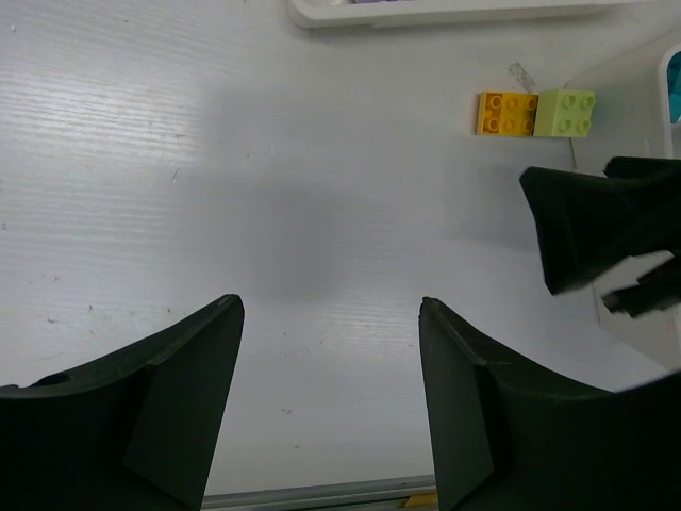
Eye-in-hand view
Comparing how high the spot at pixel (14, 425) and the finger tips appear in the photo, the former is lower.
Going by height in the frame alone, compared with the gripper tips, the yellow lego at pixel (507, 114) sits higher.
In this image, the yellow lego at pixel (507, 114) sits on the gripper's right.
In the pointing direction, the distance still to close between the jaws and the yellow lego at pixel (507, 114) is 206 mm.
